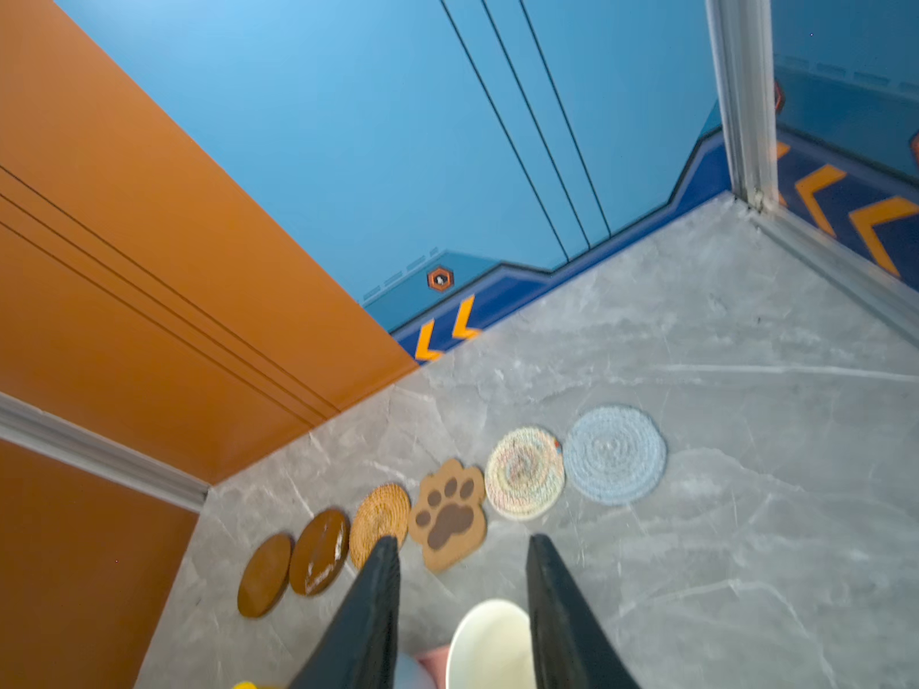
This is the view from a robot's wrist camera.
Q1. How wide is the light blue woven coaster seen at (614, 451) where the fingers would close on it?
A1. Roughly 4.1 in

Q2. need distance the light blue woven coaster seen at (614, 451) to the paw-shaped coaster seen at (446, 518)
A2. Roughly 8.6 in

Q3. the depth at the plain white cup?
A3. Roughly 11.9 in

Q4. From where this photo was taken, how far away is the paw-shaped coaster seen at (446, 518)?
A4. Roughly 18.9 in

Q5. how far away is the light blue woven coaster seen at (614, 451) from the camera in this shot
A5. Roughly 16.3 in

